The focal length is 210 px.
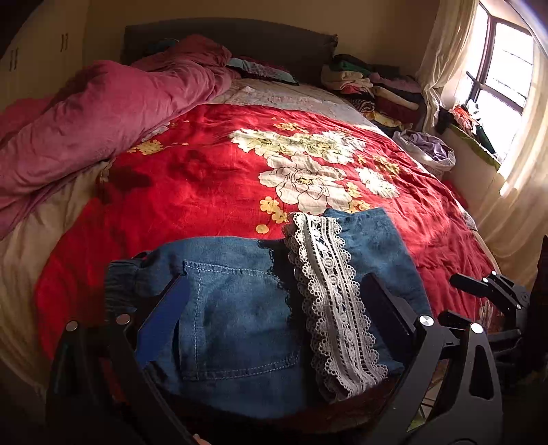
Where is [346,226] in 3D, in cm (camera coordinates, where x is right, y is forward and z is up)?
(9.2, 25.6, -0.9)

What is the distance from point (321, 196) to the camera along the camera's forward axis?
1.091ft

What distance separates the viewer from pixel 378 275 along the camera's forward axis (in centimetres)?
22.0

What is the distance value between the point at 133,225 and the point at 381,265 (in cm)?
30.8

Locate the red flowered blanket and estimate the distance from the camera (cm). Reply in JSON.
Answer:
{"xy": [206, 178], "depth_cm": 31.1}

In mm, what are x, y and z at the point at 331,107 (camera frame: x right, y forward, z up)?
(307, 995, 596)

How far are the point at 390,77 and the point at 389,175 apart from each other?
1719mm

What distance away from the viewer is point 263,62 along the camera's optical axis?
137.5 cm

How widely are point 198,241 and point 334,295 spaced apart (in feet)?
0.457

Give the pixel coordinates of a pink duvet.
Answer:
[103, 116]

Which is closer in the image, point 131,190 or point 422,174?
point 131,190

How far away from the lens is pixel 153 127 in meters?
0.427

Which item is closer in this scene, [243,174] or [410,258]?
[410,258]

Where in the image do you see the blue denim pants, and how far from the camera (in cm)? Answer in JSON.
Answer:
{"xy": [240, 318], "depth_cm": 16.4}

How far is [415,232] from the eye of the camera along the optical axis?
1.046 ft

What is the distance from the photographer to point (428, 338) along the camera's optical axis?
0.053 m

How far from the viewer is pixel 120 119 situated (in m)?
0.299

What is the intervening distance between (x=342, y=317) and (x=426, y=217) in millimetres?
331

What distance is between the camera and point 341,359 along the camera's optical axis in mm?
149

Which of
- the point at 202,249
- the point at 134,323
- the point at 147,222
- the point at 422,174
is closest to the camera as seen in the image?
the point at 134,323
